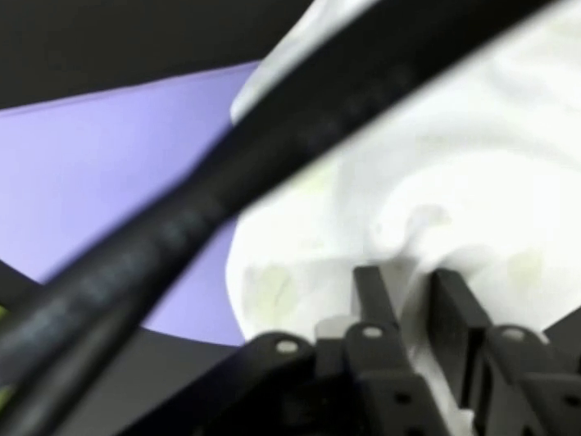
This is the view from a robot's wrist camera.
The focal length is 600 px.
Compare the depth of the spot at <210, 47> and the spot at <578, 432>. Which is farther?
spot at <210, 47>
Depth of the spot at <233, 370> from the viewer in meters? Leave out the unit.
0.111
What distance separates the spot at <506, 263> from the camera in meters? Leave out the unit.
0.176
From where this photo was taken, how far away is the spot at <366, 311> in meters? Leave out the unit.
0.140
How far back from the lens is the spot at <508, 147> in meters? Leave out the unit.
0.162
distance from camera to the spot at <543, 400> in meters? Leave out the unit.
0.096
What is the distance between the spot at <366, 311> and the spot at <210, 47>, measured point to point in meters? Leave out the unit.
0.088
